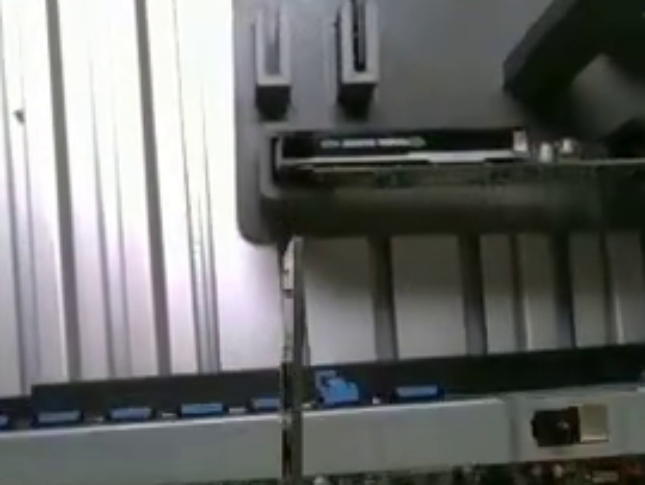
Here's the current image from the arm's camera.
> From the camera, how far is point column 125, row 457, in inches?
9.3 inches
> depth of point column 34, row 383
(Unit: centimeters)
39.7 centimeters
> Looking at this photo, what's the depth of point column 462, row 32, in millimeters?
437 millimeters
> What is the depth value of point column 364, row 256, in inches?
16.8 inches
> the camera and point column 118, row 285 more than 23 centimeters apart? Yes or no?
yes
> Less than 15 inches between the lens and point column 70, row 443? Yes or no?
yes
